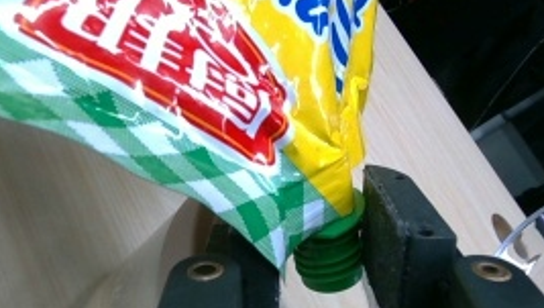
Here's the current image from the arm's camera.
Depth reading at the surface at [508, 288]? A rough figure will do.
7 centimeters
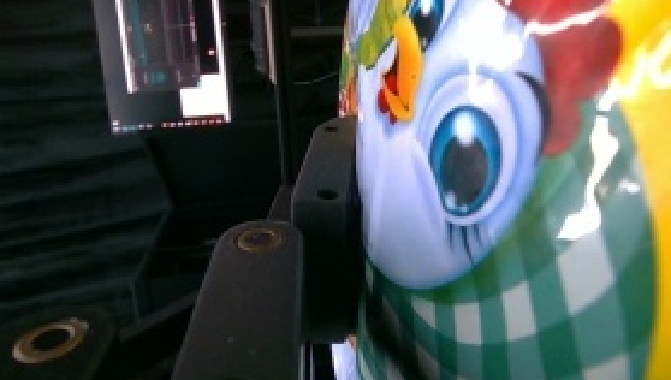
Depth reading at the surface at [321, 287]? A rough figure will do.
10 centimeters
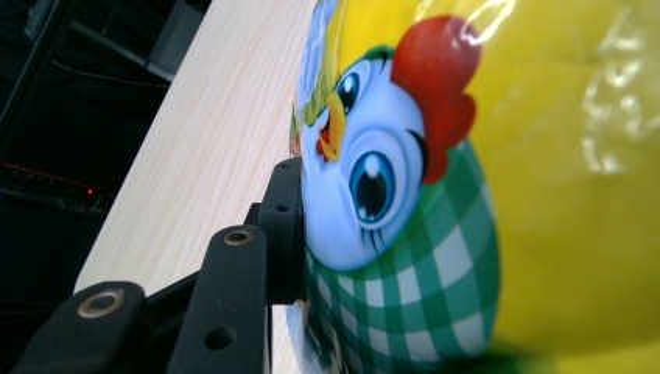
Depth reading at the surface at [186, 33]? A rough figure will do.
146 centimeters
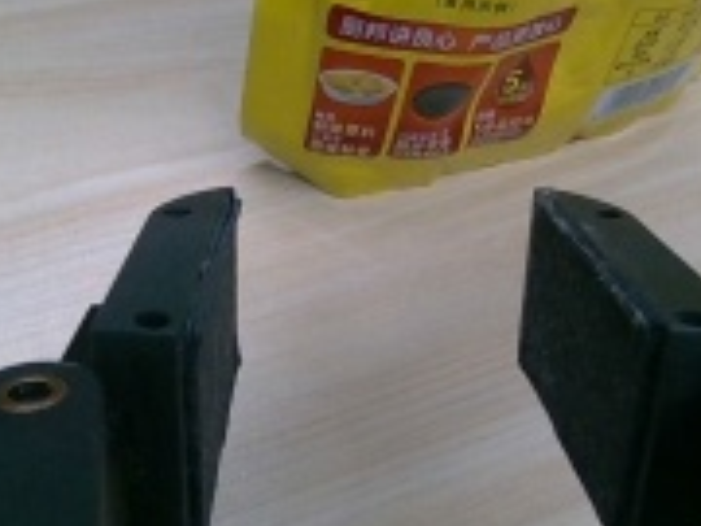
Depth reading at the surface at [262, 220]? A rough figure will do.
19 centimeters
